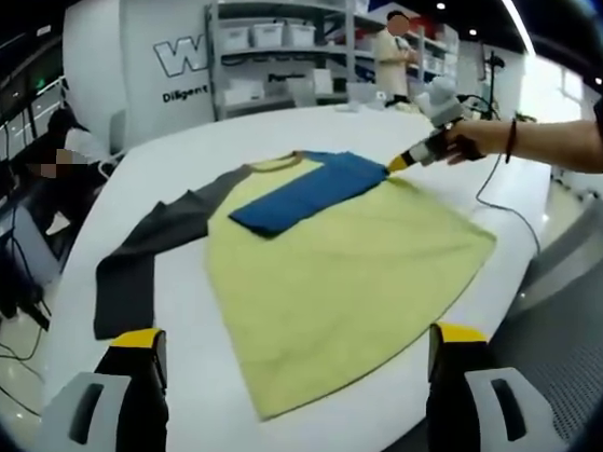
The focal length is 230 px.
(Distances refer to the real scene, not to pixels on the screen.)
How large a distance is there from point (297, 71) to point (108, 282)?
10.267ft

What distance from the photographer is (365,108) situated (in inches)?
45.05

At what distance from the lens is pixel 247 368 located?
6.23 inches

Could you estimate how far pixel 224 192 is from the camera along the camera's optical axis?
1.260ft

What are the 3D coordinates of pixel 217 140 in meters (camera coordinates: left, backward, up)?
(0.276, -0.683, 0.281)

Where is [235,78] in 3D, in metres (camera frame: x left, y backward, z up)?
(0.761, -2.200, 1.730)

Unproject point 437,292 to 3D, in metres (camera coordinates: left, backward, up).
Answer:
(-0.146, -0.207, -0.071)

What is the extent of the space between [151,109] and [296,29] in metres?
1.754

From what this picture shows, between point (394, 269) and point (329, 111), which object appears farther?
point (329, 111)

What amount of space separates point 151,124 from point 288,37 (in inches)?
68.51

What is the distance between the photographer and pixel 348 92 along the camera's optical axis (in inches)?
51.35

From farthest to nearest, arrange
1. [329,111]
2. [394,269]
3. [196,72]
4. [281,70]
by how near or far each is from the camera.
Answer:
[281,70] > [196,72] > [329,111] > [394,269]

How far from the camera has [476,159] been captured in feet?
0.957

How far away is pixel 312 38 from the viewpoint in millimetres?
1809

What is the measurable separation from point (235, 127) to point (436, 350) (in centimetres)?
91.4

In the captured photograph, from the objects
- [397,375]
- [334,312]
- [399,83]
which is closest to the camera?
[397,375]

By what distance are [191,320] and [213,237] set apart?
0.123 m

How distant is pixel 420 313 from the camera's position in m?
0.191

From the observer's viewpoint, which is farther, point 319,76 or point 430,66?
point 430,66

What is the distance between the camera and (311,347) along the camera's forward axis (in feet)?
0.567

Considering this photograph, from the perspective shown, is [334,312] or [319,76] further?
[319,76]

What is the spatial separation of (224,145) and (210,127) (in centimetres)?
34.1

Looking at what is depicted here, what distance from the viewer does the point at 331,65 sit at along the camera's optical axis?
8.563 ft
